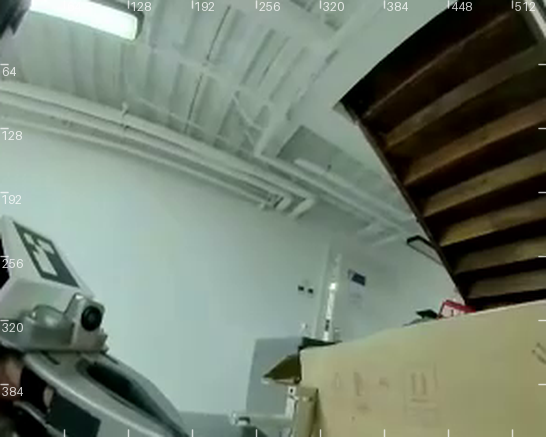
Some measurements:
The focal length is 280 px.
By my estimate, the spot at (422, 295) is 317 cm from the camera.
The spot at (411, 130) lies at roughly 174 cm from the camera.
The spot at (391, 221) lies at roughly 304 cm from the camera.
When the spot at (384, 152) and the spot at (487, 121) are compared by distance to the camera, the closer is the spot at (487, 121).
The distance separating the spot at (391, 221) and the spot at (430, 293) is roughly 111 cm.
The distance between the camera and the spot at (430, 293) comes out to 307 cm.
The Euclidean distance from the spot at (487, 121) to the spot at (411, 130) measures 49 cm.
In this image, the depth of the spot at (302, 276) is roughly 307 cm.
